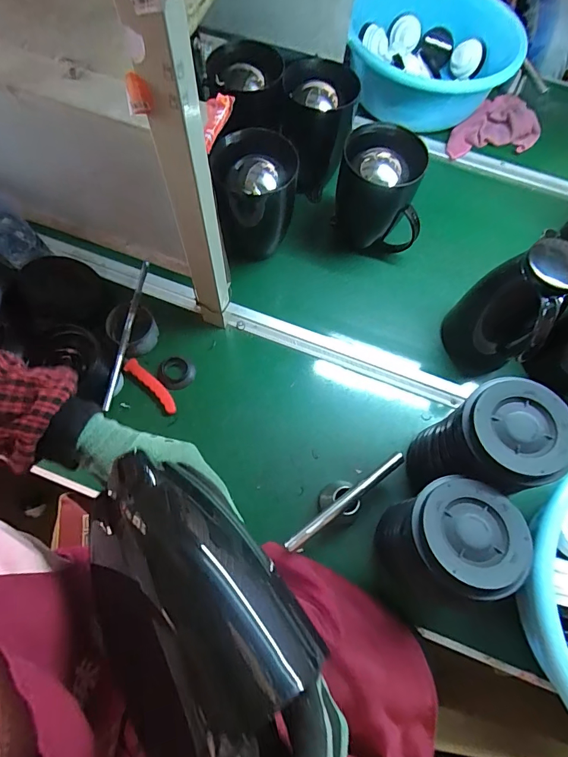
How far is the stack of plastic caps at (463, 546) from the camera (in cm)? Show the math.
Edge pixels: (374, 540), (533, 541)
True span ≈ 19.5 cm
Apparent span = √((533 − 374)² + (541 − 540)²) = 159 px
Focal length ≈ 410 px
Depth = focal length × true span / apparent span = 410 × 19.5 / 159 = 50.3 cm
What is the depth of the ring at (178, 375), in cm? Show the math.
Edge pixels: (156, 373), (196, 373)
True span ≈ 6.4 cm
Apparent span = 196 − 156 = 40 px
Depth = focal length × true span / apparent span = 410 × 6.4 / 40 = 65.6 cm
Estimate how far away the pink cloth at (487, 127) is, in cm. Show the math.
Edge pixels: (448, 138), (541, 128)
True span ≈ 17.3 cm
Apparent span = √((541 − 448)² + (138 − 128)²) = 94 px
Depth = focal length × true span / apparent span = 410 × 17.3 / 94 = 75.5 cm
